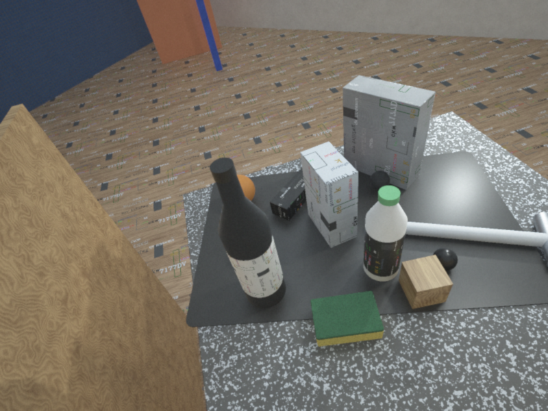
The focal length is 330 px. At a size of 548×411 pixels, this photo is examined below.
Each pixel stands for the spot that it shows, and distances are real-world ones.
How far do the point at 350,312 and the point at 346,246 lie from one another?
0.515 ft

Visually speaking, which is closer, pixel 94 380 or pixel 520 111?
pixel 94 380

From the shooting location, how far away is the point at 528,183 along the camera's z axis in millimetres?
695

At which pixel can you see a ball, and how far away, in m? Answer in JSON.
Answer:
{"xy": [379, 179], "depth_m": 0.719}

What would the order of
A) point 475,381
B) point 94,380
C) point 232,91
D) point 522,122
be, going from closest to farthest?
point 475,381 < point 94,380 < point 522,122 < point 232,91

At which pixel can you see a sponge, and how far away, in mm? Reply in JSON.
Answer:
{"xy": [346, 318], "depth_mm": 523}

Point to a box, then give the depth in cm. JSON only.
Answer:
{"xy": [385, 127], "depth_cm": 66.8}

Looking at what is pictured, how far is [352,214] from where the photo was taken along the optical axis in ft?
2.019

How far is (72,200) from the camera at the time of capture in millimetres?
696

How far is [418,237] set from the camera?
64.4 cm

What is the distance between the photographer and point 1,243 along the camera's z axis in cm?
46.9

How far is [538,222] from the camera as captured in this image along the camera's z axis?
0.600m

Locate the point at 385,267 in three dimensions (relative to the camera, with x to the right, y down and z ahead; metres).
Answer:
(0.190, 0.105, 0.560)

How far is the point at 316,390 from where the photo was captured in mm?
492

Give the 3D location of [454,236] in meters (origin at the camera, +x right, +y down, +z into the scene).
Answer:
(0.335, 0.058, 0.614)

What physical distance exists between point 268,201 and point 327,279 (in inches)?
9.90

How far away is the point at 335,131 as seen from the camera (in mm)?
2098

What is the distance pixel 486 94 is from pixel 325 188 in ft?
6.954

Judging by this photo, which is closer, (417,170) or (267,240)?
(267,240)

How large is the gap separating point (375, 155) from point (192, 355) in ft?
3.051
